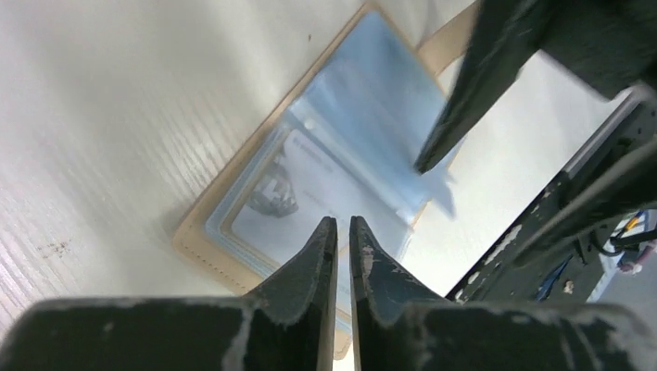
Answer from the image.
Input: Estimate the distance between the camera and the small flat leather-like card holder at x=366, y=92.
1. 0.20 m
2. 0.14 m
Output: 1.
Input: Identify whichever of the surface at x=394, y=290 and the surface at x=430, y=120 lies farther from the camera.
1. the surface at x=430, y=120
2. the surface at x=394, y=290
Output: 1.
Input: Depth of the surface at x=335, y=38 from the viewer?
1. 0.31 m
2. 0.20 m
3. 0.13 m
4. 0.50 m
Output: 2.
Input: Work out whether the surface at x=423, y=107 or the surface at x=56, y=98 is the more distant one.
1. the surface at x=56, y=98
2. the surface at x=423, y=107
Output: 2.
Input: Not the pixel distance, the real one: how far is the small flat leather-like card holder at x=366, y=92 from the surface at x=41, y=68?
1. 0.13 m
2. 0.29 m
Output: 1.
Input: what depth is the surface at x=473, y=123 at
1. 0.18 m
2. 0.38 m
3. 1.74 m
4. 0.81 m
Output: 1.
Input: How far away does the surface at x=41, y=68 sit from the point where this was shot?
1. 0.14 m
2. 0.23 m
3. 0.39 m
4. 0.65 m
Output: 1.
